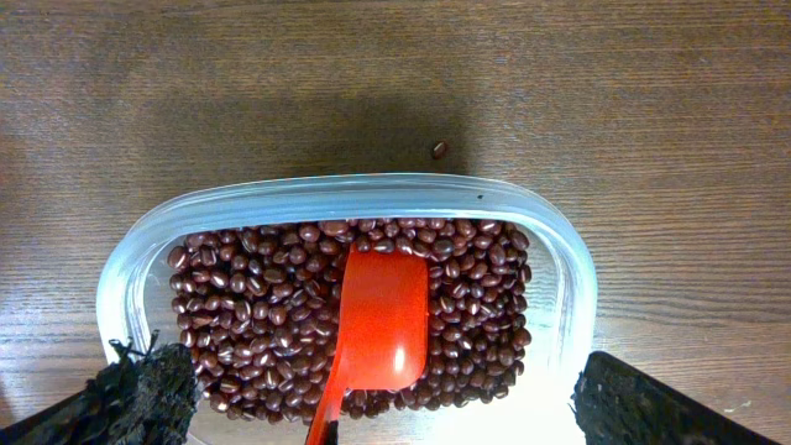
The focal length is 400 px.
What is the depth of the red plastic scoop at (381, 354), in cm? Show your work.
Actual size ~ 3.3 cm
Edges: (337, 345), (424, 364)
Apparent size = sqrt((424 - 337)**2 + (364 - 345)**2) = 89 px
Depth = focal length * actual size / apparent size = 400 * 3.3 / 89 = 14.8 cm
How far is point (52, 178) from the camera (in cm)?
18.2
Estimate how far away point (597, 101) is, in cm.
18.4
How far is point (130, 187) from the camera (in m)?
0.185
